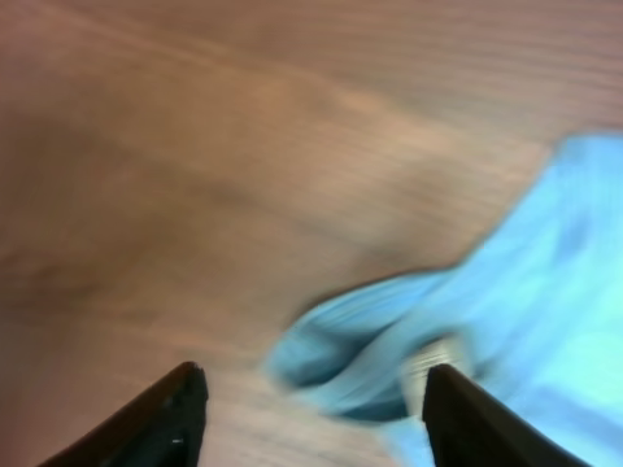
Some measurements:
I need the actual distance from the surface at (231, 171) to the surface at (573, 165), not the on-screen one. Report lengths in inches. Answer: Roughly 7.0 inches
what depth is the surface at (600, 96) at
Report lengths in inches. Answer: Roughly 7.7 inches
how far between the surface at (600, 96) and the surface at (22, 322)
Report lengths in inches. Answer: Roughly 14.7 inches
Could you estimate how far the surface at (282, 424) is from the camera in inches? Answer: Roughly 9.8 inches
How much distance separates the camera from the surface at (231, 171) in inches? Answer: Roughly 9.6 inches
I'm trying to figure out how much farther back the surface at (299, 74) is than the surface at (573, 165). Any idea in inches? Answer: Roughly 1.2 inches
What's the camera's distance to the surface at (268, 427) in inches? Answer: Roughly 9.9 inches
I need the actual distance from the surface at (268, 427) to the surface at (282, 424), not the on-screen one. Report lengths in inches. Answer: Roughly 0.4 inches
